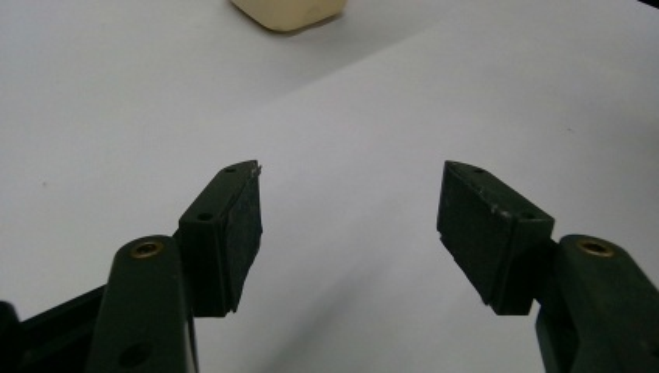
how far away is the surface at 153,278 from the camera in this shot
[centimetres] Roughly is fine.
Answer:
Maybe 6 centimetres.
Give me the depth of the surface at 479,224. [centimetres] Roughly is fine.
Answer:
It's roughly 8 centimetres from the lens.
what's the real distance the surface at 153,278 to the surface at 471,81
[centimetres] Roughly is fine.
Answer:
I get 25 centimetres.
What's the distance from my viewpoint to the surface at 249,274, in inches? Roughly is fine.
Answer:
Close to 6 inches.
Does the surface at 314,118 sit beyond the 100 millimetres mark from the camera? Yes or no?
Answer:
Yes.
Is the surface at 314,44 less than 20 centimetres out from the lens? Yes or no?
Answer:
No.
